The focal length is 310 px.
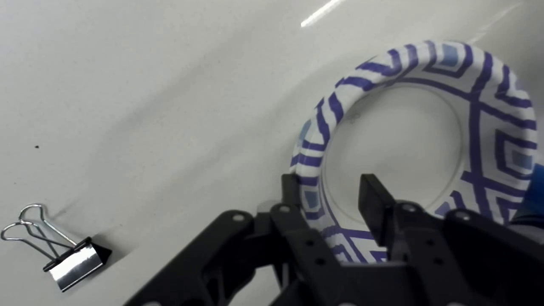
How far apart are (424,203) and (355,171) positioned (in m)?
0.06

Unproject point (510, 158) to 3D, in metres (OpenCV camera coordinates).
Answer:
(0.154, 0.002, 0.203)

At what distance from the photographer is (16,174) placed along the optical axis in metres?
0.18

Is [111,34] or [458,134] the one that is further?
[458,134]

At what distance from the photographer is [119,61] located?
17.1cm

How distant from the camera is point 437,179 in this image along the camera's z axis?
23.0 centimetres

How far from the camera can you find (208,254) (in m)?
0.10

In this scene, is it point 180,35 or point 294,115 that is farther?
point 294,115

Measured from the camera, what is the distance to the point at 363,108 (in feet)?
0.67

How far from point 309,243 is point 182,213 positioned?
13.1cm

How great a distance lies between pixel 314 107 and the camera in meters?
0.20

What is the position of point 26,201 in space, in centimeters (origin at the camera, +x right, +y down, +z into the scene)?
(-14.8, 2.8, 18.7)

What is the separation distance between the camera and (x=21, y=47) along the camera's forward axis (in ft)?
0.53

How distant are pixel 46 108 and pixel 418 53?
0.20 m

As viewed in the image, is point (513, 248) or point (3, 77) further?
point (3, 77)

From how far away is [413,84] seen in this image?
0.20 m

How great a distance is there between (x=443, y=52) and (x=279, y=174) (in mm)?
117

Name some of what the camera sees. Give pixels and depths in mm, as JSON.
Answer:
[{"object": "top bowl", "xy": [480, 128], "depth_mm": 205}, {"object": "binder clip", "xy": [78, 264], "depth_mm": 194}]
